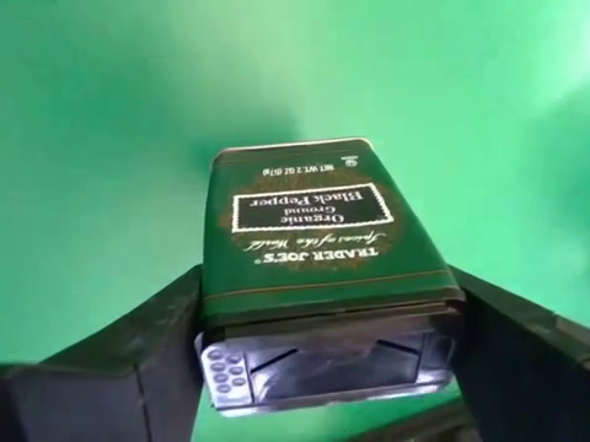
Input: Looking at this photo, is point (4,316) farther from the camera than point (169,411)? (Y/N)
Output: Y
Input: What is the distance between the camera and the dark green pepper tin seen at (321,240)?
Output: 9.5 centimetres
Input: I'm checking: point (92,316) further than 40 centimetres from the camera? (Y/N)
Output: N
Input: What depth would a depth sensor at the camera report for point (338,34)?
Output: 17.0 centimetres
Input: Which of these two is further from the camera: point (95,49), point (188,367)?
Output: point (95,49)
